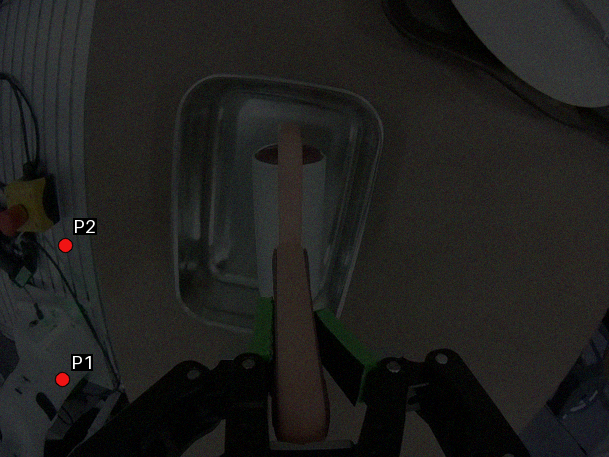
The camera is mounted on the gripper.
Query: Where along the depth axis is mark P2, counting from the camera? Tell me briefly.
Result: Estimated at 19.0 inches.
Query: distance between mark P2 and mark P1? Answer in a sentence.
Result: That's roughly 9.3 inches.
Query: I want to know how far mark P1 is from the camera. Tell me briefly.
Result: Around 18.2 inches.
